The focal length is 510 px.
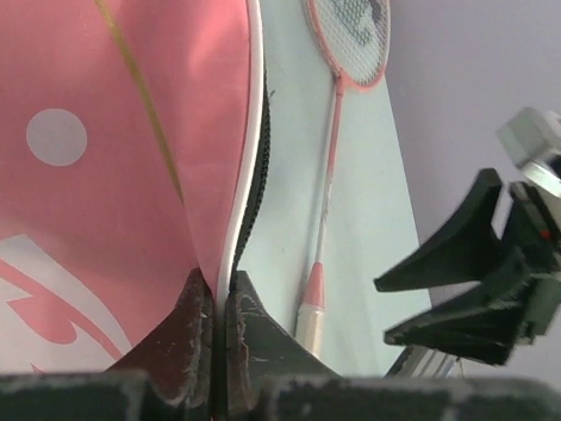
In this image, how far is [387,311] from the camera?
0.66m

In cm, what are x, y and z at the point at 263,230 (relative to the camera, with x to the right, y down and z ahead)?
(-1.7, 1.8, 46.6)

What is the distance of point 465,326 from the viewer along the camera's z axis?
35.7cm

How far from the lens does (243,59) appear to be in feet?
0.38

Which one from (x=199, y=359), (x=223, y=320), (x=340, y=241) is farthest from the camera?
(x=340, y=241)

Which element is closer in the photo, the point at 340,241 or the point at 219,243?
the point at 219,243

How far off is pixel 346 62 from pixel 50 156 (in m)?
0.47

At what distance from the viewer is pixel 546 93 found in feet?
2.19

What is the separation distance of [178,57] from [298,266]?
1.261 feet

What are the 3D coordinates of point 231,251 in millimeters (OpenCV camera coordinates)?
(-12, 9, 116)

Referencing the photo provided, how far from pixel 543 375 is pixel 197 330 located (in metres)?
0.83

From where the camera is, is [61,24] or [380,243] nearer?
[61,24]

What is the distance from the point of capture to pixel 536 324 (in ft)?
1.12

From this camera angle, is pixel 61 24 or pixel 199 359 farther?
pixel 61 24

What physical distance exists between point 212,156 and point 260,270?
33.8cm

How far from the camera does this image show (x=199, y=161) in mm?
132

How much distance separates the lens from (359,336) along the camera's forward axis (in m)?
0.60

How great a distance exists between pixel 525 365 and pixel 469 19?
50.7 cm

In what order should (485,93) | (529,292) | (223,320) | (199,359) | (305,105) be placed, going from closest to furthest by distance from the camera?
(199,359) < (223,320) < (529,292) < (305,105) < (485,93)

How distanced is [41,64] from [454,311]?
289 millimetres

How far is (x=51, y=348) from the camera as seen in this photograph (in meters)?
0.21

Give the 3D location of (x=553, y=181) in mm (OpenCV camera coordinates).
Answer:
(145, -15, 290)

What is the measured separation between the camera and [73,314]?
0.682ft
